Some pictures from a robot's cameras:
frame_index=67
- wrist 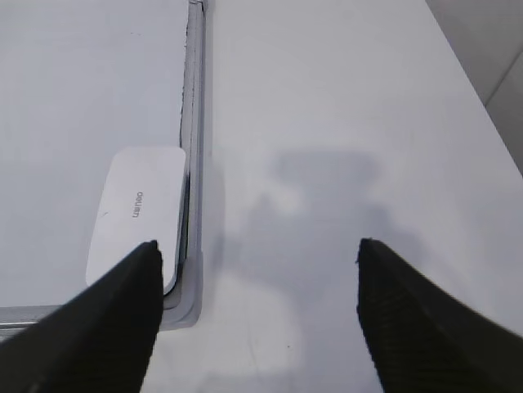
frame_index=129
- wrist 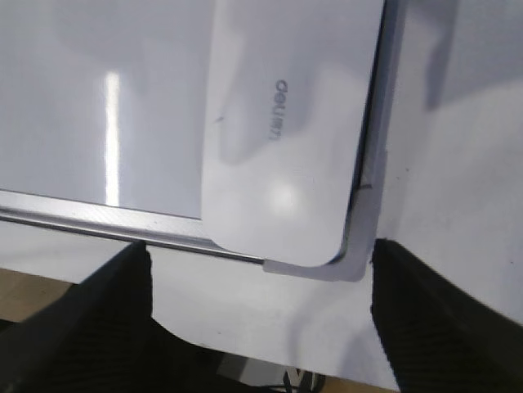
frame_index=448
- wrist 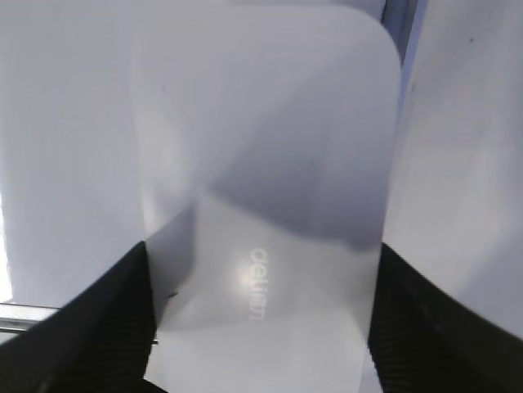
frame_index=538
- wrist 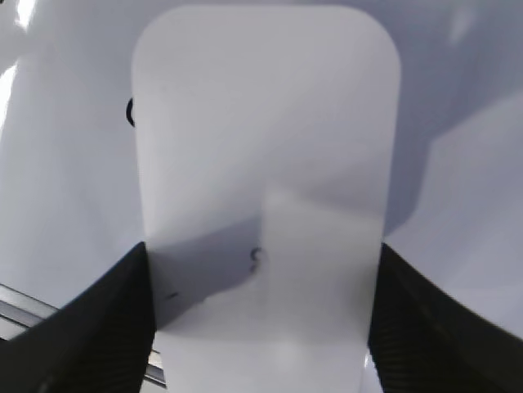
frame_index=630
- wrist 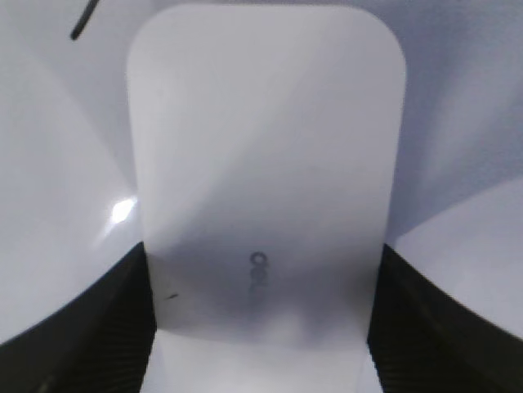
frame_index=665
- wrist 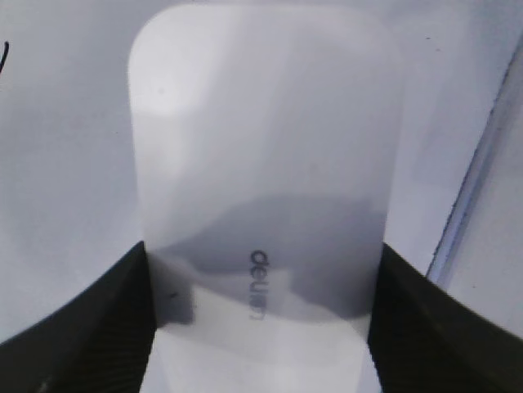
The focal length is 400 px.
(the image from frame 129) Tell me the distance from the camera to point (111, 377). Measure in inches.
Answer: 3.7 inches.
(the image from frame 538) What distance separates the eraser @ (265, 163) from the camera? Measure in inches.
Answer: 3.6 inches.
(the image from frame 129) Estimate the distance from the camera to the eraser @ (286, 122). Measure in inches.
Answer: 6.2 inches.
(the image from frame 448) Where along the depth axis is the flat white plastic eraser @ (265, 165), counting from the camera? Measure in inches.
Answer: 3.7 inches.
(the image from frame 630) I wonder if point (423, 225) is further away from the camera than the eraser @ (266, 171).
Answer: Yep.
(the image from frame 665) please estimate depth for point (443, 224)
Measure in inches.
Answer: 11.5 inches.
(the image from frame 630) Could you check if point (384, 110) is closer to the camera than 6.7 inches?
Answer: Yep.
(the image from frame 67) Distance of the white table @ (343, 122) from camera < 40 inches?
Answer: Yep.
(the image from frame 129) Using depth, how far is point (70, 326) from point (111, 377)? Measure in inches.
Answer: 1.0 inches.
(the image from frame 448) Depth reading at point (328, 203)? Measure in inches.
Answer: 3.8 inches.
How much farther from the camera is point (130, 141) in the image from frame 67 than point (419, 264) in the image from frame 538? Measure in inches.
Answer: 7.7 inches.
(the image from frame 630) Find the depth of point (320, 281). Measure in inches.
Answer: 4.1 inches.
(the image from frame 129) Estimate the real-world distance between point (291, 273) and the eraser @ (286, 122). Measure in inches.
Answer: 3.2 inches.
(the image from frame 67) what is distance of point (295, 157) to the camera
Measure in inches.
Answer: 15.4 inches.
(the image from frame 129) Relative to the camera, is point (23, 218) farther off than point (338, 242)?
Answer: Yep.
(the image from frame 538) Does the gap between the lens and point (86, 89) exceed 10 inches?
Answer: Nope.
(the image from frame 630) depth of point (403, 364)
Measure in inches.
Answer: 3.5 inches.
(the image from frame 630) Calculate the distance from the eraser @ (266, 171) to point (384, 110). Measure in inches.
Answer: 1.2 inches.
